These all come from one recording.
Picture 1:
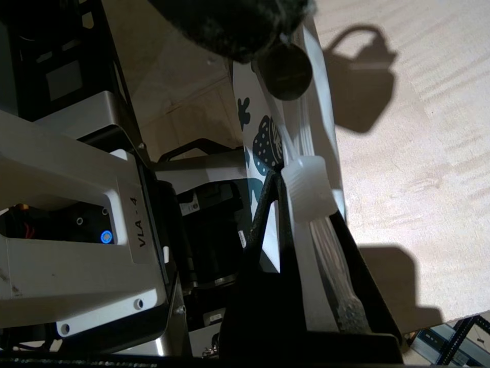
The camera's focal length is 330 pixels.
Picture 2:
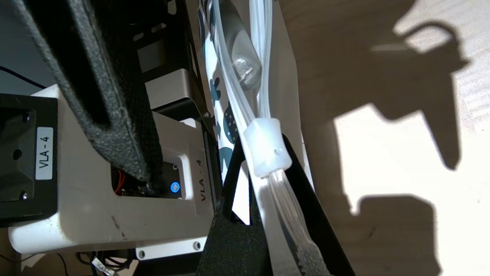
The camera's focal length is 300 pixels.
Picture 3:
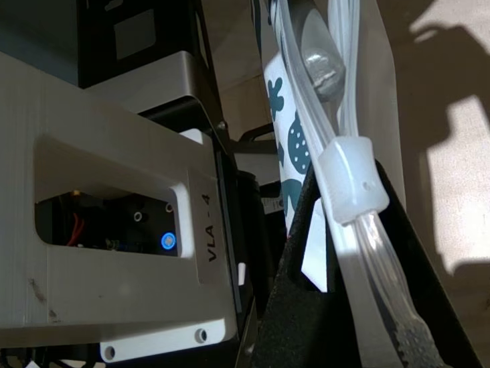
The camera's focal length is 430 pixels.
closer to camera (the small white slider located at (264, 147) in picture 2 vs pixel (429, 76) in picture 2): small white slider located at (264, 147) in picture 2
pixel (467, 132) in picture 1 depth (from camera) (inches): 8.4
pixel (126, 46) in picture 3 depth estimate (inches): 20.1
